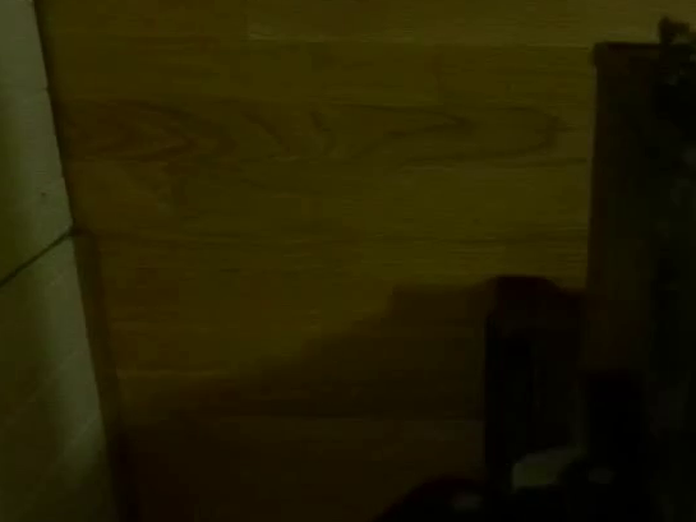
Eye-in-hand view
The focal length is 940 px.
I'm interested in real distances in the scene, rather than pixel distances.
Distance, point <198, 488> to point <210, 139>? 41.2 cm
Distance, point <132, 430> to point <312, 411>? 20.5 cm
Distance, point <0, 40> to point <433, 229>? 41.3 cm
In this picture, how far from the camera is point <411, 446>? 104.0 cm
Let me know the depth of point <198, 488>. 110.7 cm
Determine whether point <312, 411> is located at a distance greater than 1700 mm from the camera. no
